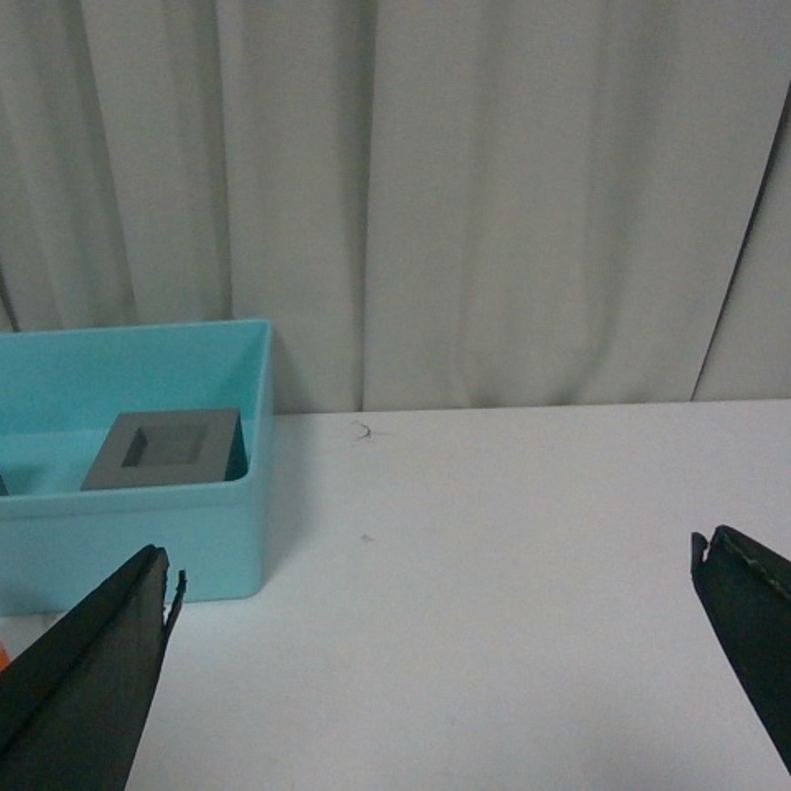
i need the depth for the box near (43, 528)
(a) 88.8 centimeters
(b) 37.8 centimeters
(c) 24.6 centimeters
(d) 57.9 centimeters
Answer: (b) 37.8 centimeters
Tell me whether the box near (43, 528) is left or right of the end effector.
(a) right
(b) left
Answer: (b) left
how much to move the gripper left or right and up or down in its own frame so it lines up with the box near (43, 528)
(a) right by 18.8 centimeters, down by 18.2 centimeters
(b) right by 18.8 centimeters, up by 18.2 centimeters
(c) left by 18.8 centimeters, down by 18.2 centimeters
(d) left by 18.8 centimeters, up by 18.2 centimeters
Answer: (c) left by 18.8 centimeters, down by 18.2 centimeters
